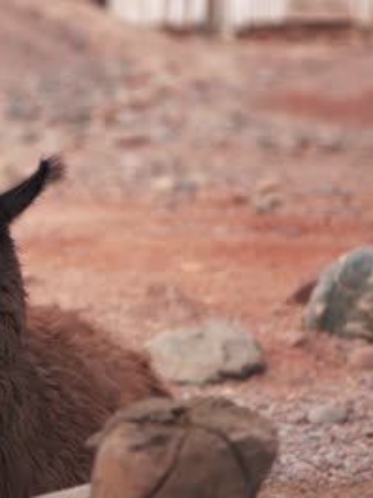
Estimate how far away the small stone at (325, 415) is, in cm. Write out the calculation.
Edges: (307, 414), (348, 413)
Real size ≈ 24.0 cm
Size in the image = √((348 − 307)² + (414 − 413)²) = 41 px
Focal length ≈ 1550 px
Distance = focal length × real size / size in the image = 1550 × 24.0 / 41 = 907.3 cm
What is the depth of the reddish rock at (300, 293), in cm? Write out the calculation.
Edges: (316, 278), (294, 304)
Real size ≈ 23.3 cm
Size in the image = √((316 − 294)² + (304 − 278)²) = 34 px
Distance = focal length × real size / size in the image = 1550 × 23.3 / 34 = 1062.2 cm
